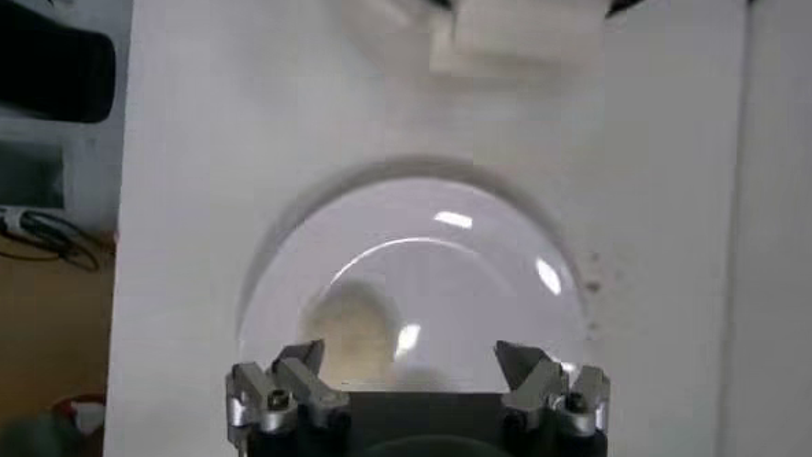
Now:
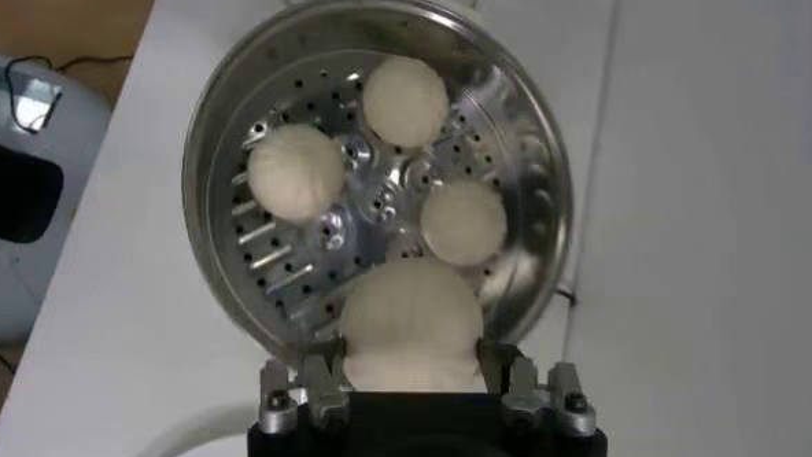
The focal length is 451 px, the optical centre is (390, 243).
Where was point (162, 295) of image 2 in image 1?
[255, 41]
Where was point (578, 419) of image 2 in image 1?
on the gripper
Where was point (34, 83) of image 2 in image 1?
out of view
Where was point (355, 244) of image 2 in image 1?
out of view
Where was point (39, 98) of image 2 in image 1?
out of view
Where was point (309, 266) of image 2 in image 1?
out of view
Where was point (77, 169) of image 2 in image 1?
[123, 36]
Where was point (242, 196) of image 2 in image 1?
out of view
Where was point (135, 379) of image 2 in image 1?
[248, 142]
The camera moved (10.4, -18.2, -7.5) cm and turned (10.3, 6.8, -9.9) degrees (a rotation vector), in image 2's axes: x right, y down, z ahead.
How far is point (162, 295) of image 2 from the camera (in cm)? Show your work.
Match in image 1: (255, 41)
Lens distortion: small
Without the rotation = (255, 41) rotated by (-10.3, -6.8, 9.9) degrees = (235, 103)
Disparity in y = 103 - 295 = -192 px
Pixels from centre = 103 - 243 = -140 px
Depth = (focal length * move down - pixels from centre * move ahead) / disparity = (451 * (-18.2) - (-140) * (-7.5)) / (-192) = (-8208.2 - 1050) / (-192) = -9258.2 / (-192) = 48.2 cm
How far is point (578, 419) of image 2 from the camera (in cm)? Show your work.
Match in image 1: it moves with the camera, so can't triangulate
Estimated depth ≈ 14.5 cm
